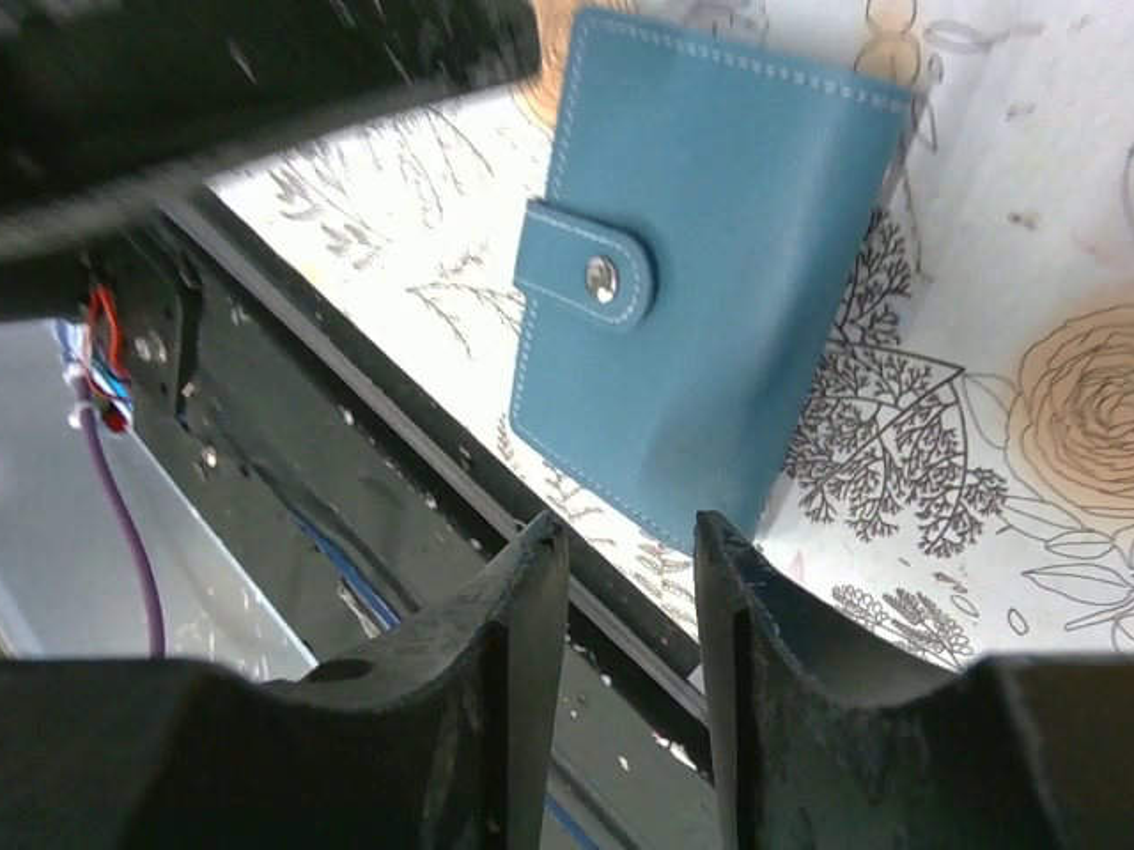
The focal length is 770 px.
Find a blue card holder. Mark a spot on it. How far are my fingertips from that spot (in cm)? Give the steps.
Where the fingertips would meet: at (630, 528), depth ~ 14.9 cm
Blue card holder: at (723, 140), depth ~ 14.7 cm
Forward = object depth - fingertip depth = 14.7 - 14.9 = -0.2 cm
Right of the fingertips ~ 1.8 cm
Down from the fingertips ~ -7.5 cm
Straight-line distance = sqrt(forward**2 + right**2 + down**2) = sqrt((-0.2)**2 + 1.8**2 + (-7.5)**2) = 7.7 cm
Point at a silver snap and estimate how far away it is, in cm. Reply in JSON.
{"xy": [598, 270], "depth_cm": 16.9}
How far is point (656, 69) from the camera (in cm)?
15.3
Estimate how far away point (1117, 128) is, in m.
0.125
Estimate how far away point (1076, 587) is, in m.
0.145
